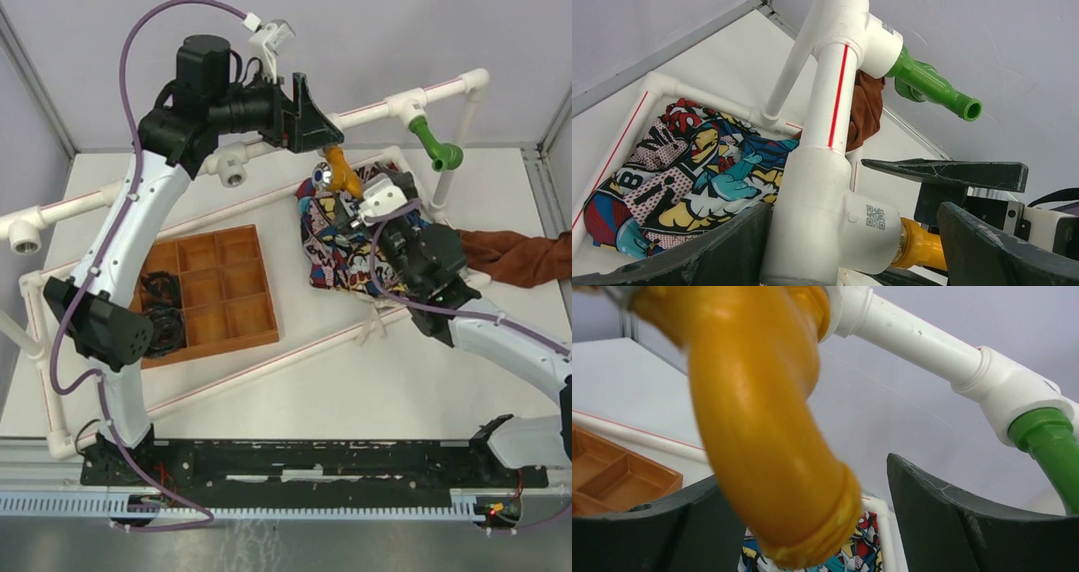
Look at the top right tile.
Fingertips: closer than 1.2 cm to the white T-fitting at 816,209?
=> Nope
